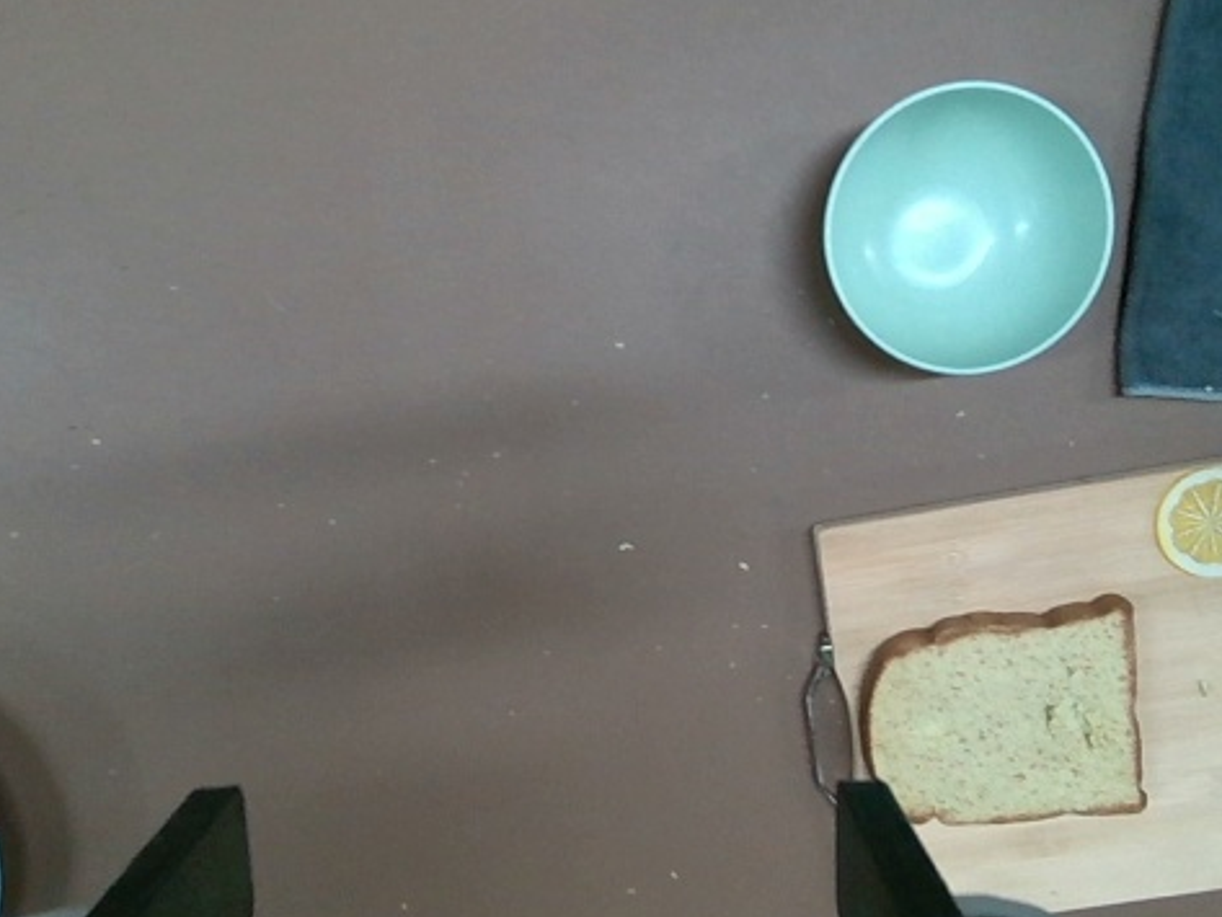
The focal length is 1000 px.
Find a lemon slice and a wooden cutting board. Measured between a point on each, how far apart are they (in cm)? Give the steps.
Lemon slice: pixel (1215, 520), depth ~ 51.5 cm
Wooden cutting board: pixel (1014, 554), depth ~ 52.3 cm
Gap in the image plane ~ 10.4 cm
Depth gap = 52.3 - 51.5 = 0.8 cm
Straight-line distance = sqrt(gap in the image plane**2 + depth gap**2) = sqrt(10.4**2 + 0.8**2) = 10.4 cm
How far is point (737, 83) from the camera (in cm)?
50.4
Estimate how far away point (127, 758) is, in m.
0.56
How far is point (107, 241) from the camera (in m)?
0.52
